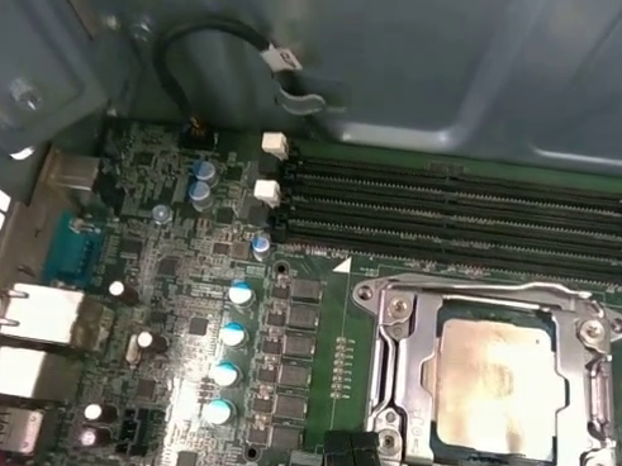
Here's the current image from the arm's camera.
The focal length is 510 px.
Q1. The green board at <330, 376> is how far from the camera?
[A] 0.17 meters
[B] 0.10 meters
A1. A

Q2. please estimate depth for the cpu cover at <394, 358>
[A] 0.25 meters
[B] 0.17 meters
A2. B

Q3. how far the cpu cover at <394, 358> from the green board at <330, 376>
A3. 0.02 meters

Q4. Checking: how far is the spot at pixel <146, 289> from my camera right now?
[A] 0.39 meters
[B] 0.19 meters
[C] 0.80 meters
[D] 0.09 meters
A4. B

